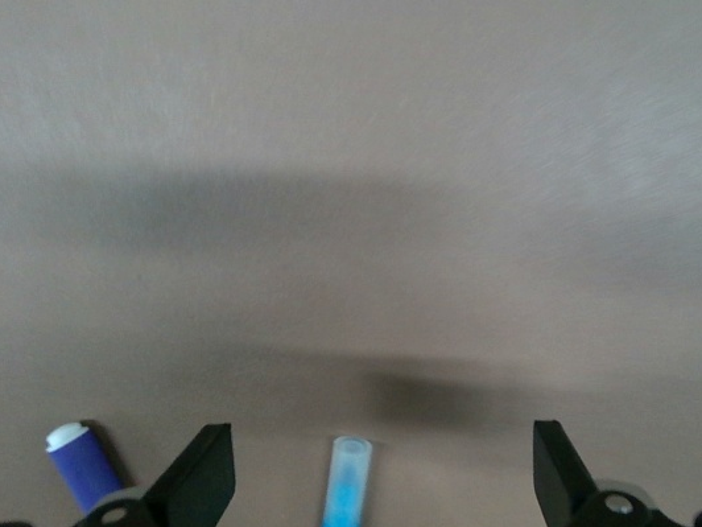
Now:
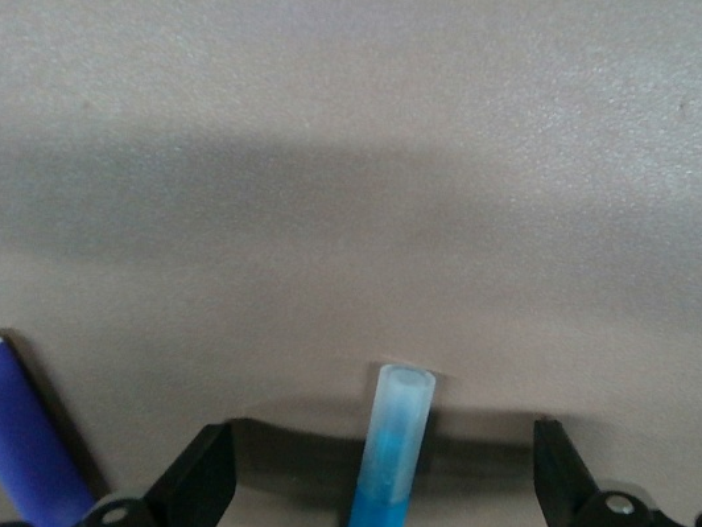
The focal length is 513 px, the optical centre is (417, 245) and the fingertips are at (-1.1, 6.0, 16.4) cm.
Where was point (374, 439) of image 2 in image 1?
[332, 489]
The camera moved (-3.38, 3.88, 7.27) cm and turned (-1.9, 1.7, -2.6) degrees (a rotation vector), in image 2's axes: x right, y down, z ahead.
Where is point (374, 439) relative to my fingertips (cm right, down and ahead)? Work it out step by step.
In image 1: (332, 489)
Lens distortion: small
Corrected for the turn = (332, 489) rotated by (1.9, -1.7, 2.6) degrees = (307, 465)
Shift in x = 307 - 374 = -67 px
Pixels from centre = 307 - 417 = -110 px
Depth = (focal length · move right - pixels from centre · move ahead) / shift = (513 · (-3.38) - (-110) · 7.27) / (-67) = (-1733.94 - (-799.7)) / (-67) = -934.24 / (-67) = 13.9 cm
Right of the camera = (x - centre x) · depth / focal length = (374 - 417) · 13.9 / 513 = -1.2 cm
Down from the camera = (y - centre y) · depth / focal length = (439 - 245) · 13.9 / 513 = 5.3 cm
Offset = (right, down, depth) - fingertips = (-1.2, 5.3, 13.9) - (-1.1, 6.0, 16.4) = (-0.1, -0.7, -2.5) cm
If I closed now, would that point be between the fingertips? yes
